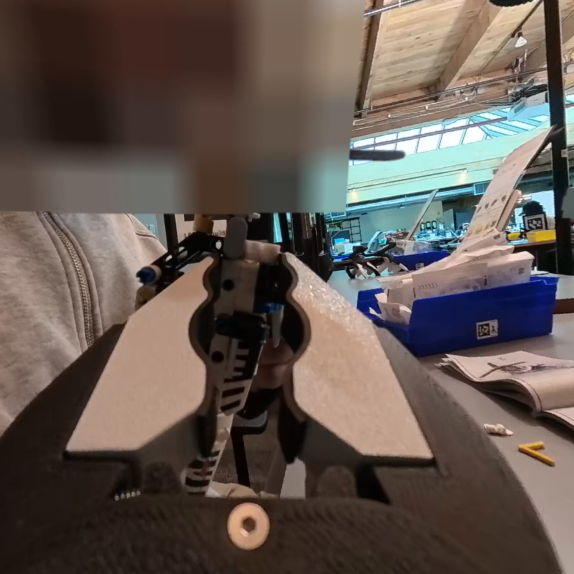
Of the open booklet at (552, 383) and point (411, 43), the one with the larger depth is point (411, 43).
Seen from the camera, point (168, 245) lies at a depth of 27.2 inches.
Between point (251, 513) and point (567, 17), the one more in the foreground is point (251, 513).
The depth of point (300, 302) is 4.1 inches.
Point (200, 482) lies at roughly 7.1 inches from the camera.
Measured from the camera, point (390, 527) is 2.0 inches away.
